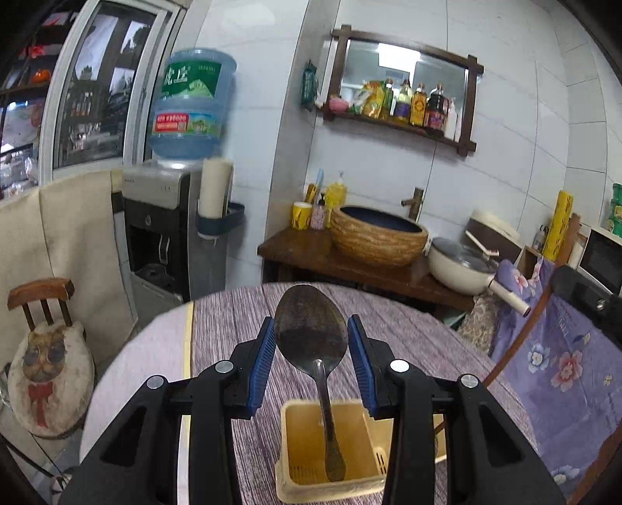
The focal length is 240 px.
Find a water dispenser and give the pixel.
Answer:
[171,218]

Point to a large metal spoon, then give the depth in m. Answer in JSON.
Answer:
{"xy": [311, 334], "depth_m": 0.106}

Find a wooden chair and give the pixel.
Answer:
[43,295]

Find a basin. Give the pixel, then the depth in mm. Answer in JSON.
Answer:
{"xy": [377, 237], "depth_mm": 723}

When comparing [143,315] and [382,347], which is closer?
[382,347]

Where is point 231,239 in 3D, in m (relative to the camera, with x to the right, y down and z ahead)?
(-0.315, -0.084, 0.902)

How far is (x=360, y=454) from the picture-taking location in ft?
0.51

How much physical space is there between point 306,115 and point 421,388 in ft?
3.45

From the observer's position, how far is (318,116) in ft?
3.29

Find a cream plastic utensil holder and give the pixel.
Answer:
[299, 455]

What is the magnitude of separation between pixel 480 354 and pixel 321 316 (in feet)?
1.81

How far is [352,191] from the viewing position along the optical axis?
110.0 centimetres

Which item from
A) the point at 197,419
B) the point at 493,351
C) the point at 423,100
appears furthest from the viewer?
the point at 423,100

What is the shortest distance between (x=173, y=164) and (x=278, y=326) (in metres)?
0.72

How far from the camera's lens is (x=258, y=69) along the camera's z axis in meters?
0.63

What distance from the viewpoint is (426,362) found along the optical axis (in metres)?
0.41

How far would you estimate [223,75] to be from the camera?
0.55 metres

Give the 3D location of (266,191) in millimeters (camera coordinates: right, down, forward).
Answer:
(-158, -241, 797)

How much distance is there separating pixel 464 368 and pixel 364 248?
18.99 inches

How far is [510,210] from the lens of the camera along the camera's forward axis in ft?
2.96

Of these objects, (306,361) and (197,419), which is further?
(306,361)

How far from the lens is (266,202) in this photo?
2.664 ft

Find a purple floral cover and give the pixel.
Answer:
[564, 361]
